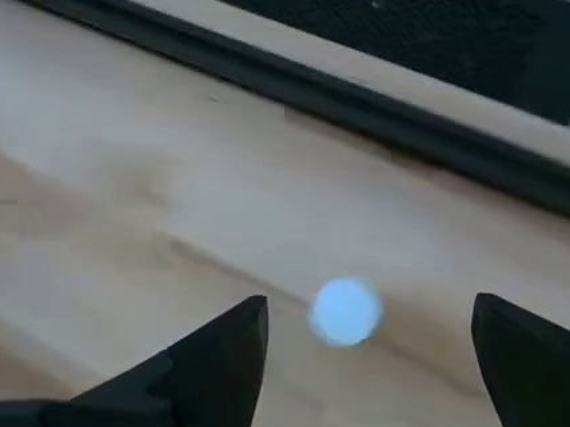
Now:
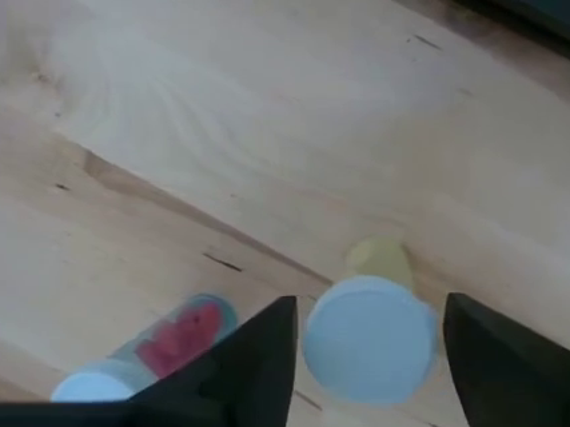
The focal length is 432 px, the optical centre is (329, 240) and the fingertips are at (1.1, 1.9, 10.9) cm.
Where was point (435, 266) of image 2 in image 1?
[403, 302]
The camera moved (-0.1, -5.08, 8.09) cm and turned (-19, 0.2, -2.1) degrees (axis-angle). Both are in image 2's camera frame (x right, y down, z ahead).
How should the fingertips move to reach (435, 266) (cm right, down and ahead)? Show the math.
Match in image 1: (403, 302)
Lens distortion: small
Without the rotation = (403, 302) rotated by (19, -0.2, 2.1) degrees = (402, 160)
Parallax in y = 160 - 266 = -106 px
Pixels from centre = 160 - 240 = -80 px
Depth = (focal length · move down - pixels from centre · move ahead) / parallax = (432 · (-5.08) - (-80) · 8.09) / (-106) = (-2194.56 - (-647.2)) / (-106) = -1547.36 / (-106) = 14.6 cm
Right of the camera = (x - centre x) · depth / focal length = (435 - 329) · 14.6 / 432 = 3.6 cm
Down from the camera = (y - centre y) · depth / focal length = (266 - 240) · 14.6 / 432 = 0.9 cm
From the fingertips = (right, down, depth) - fingertips = (3.6, 0.9, 14.6) - (1.1, 1.9, 10.9) = (2.5, -1.0, 3.7) cm
Is that point where the fingertips would close? no
